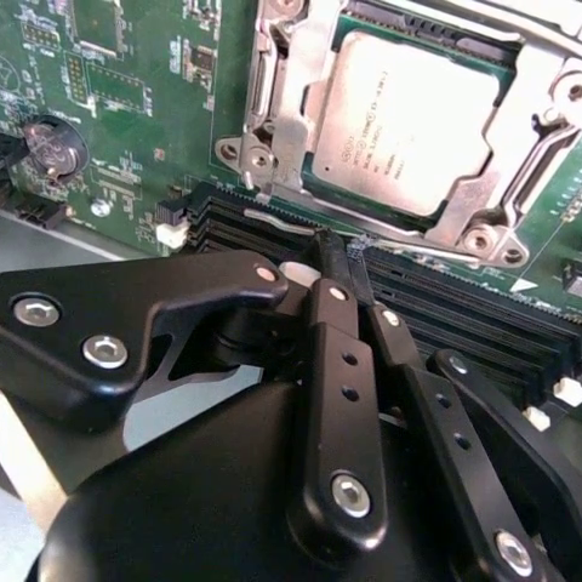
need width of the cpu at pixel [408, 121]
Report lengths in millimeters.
approximately 43 mm
